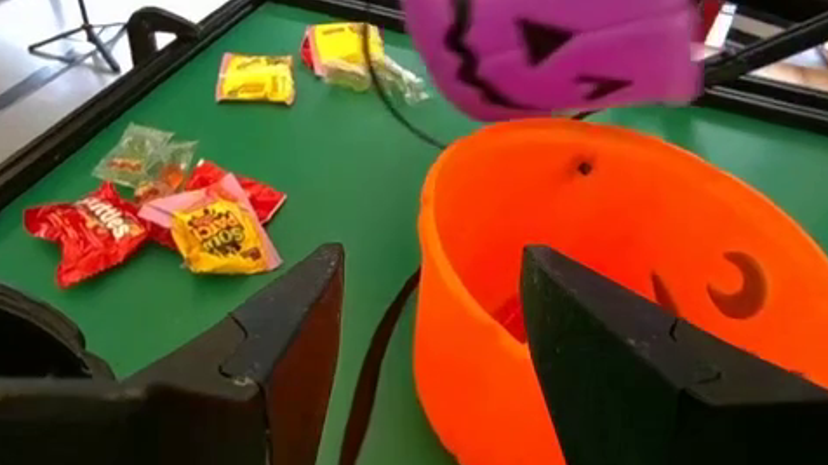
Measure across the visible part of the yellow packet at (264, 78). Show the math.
Physical size ~ 7.0 cm
Opposite edges: (220, 76), (293, 80)
Size in the image = sqrt((293 - 220)**2 + (80 - 76)**2) = 73 px
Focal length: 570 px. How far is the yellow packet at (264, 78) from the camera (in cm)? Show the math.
Depth = focal length * physical size / size in the image = 570 * 7.0 / 73 = 54.7 cm
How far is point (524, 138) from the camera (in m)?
0.29
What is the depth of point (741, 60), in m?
0.58
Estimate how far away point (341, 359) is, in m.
0.33
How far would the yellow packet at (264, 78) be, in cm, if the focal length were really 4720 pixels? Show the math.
Depth = focal length * physical size / size in the image = 4720 * 7.0 / 73 = 452.6 cm
